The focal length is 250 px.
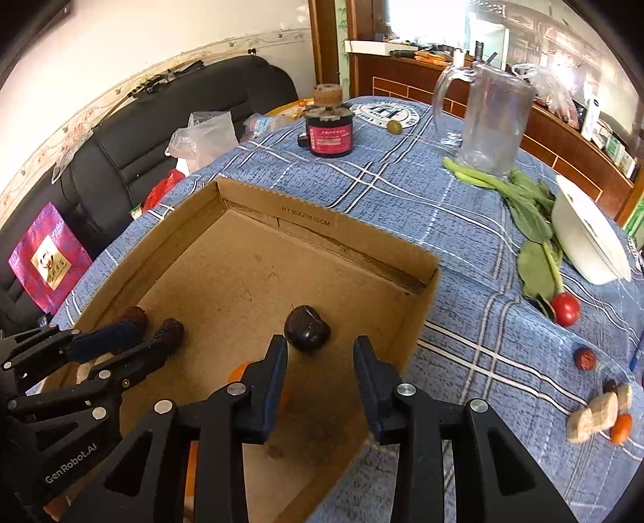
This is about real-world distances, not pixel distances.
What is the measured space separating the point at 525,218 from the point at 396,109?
0.983 ft

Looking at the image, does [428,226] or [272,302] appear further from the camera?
[428,226]

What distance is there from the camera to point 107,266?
0.638 ft

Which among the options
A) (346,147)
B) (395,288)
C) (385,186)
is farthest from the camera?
(346,147)

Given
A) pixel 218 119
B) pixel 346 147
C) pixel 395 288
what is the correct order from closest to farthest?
pixel 395 288
pixel 346 147
pixel 218 119

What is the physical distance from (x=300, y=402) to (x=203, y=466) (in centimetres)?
9.1

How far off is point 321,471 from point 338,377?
0.058 metres

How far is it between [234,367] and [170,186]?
1.974 feet

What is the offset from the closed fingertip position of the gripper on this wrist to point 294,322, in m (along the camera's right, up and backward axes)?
(-0.015, 0.011, -0.010)

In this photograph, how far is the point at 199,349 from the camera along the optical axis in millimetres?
150

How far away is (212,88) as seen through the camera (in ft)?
2.366

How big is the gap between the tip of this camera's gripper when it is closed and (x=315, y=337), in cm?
0.7

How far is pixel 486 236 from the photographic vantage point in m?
0.185

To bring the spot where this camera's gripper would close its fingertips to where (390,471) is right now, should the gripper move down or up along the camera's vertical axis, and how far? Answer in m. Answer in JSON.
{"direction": "down", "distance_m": 0.072}

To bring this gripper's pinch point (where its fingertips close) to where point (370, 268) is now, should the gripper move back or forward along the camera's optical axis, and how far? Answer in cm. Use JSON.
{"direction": "forward", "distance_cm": 4.3}

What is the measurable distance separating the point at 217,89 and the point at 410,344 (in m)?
1.117

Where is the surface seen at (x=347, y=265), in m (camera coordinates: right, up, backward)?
(0.022, 0.009, -0.180)

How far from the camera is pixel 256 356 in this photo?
0.146 metres

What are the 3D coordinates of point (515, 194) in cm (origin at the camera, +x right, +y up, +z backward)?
(22.3, 9.3, -20.0)

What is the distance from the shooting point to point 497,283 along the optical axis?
0.143 m

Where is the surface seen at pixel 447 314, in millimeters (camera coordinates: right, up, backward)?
(91, -26, -155)

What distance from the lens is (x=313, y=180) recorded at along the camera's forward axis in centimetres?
24.1

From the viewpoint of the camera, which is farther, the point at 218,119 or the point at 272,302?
the point at 218,119

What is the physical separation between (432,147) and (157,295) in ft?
1.227

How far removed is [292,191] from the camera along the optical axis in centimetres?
23.7

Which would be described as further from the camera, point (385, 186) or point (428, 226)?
point (385, 186)

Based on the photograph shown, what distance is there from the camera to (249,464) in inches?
4.23
